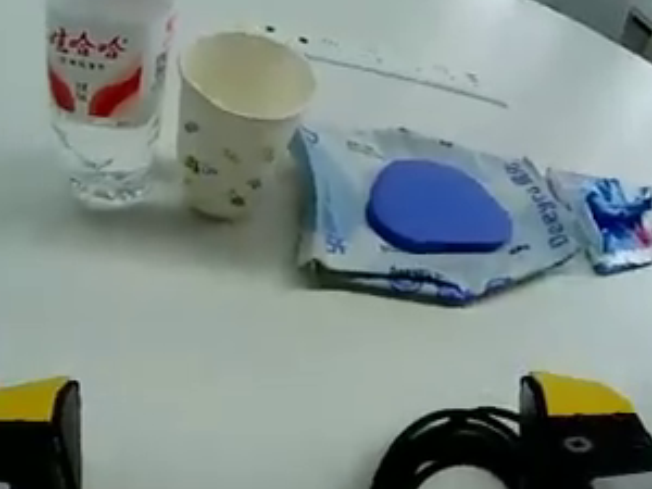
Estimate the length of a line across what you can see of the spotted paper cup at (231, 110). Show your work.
True span ≈ 9.7 cm
Edges: (190, 204), (265, 35)
Apparent span = √((265 − 190)² + (204 − 35)²) = 185 px
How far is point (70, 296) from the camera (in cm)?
18.7
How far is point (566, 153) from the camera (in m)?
0.427
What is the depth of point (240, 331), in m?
0.201
